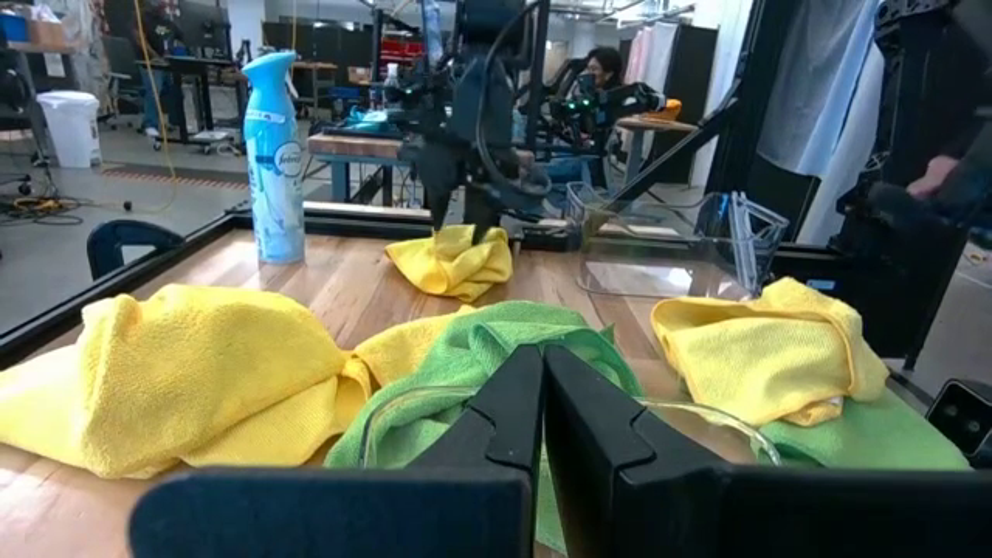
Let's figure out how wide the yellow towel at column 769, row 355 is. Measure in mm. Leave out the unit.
137

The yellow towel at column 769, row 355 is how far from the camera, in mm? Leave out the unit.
378

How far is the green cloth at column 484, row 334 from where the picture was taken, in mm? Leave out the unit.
354

